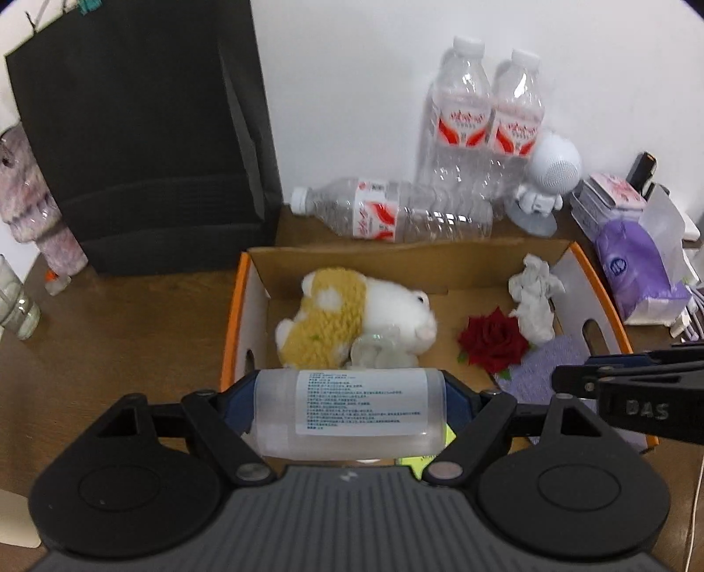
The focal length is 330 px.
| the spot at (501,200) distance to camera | 391 millimetres. |
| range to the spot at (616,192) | 340 millimetres. |
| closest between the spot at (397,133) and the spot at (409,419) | The spot at (409,419). |
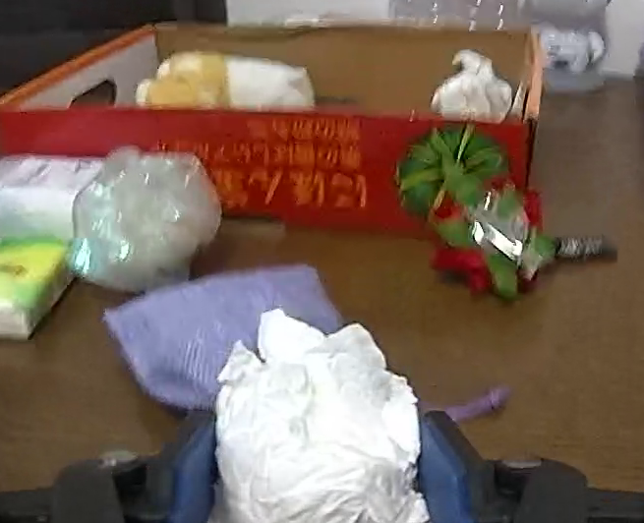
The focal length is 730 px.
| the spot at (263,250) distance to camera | 394 millimetres. |
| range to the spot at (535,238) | 339 millimetres. |
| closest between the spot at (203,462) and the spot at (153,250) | The spot at (203,462). |
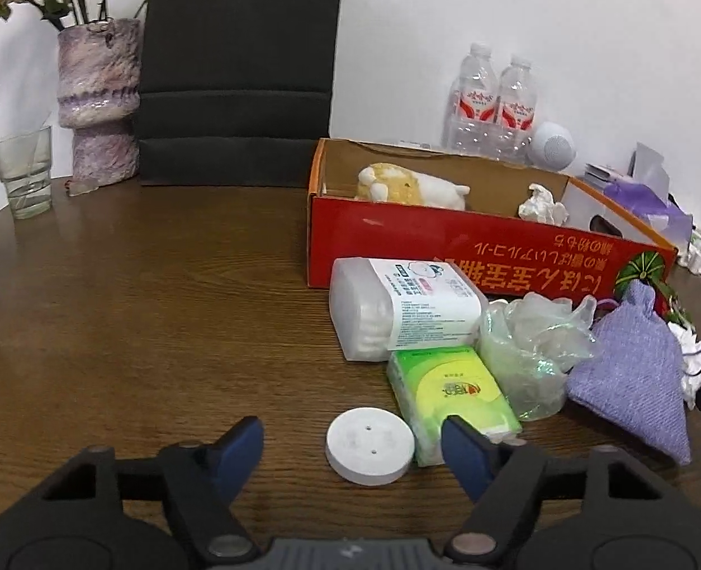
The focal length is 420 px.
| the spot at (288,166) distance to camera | 518 millimetres. |
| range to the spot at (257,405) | 205 millimetres. |
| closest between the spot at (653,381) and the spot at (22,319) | The spot at (653,381). |
